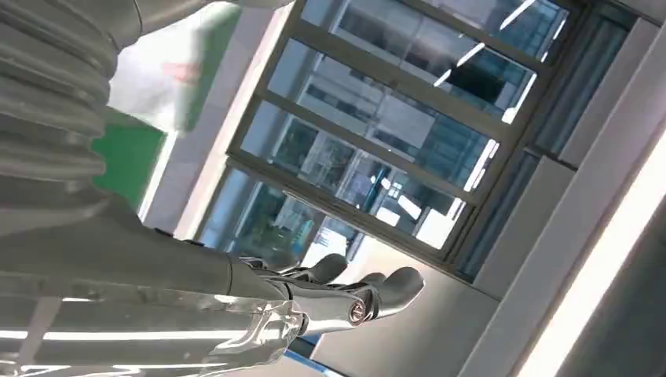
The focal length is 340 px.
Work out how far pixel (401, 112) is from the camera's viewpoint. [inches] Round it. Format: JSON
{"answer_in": 118}

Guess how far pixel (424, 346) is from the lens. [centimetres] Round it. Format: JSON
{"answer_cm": 291}

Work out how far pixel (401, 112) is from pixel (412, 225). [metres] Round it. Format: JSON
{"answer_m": 1.00}

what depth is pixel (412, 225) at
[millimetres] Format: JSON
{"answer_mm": 3035}

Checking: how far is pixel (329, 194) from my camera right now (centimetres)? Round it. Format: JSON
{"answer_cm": 305}

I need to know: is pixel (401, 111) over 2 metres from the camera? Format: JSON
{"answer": true}

